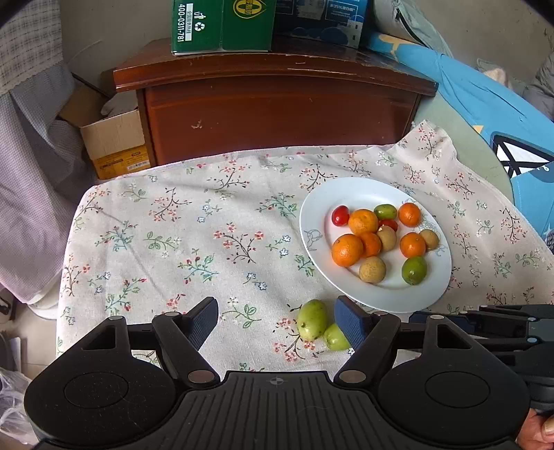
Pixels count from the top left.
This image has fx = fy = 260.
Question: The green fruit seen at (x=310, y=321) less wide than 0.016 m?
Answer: No

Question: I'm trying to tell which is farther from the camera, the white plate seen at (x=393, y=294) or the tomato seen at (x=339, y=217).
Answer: The tomato

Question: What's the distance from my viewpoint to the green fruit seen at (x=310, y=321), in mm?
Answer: 209 mm

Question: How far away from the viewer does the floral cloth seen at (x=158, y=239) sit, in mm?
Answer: 270 mm

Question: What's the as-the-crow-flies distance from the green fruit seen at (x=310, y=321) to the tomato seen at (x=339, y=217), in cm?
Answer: 13.2 cm

